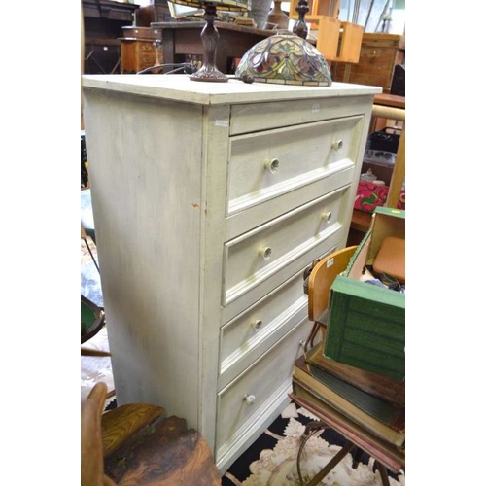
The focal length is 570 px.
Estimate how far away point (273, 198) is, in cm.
163.2
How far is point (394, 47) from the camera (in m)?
2.477
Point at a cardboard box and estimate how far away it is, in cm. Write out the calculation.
Pixel: (368, 308)
Edges: (364, 368), (376, 209)
Size in the image = sqrt((376 - 364)^2 + (368 - 209)^2) = 159 px
Physical size: about 35.9 cm
Distance = focal length * physical size / size in the image = 570 * 35.9 / 159 = 128.7 cm
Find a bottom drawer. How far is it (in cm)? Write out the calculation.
Pixel: (258, 391)
Edges: (216, 457), (308, 320)
Size in the image = sqrt((308 - 216)^2 + (457 - 320)^2) = 165 px
Physical size: about 58.2 cm
Distance = focal length * physical size / size in the image = 570 * 58.2 / 165 = 201.1 cm
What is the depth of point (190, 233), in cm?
147.5
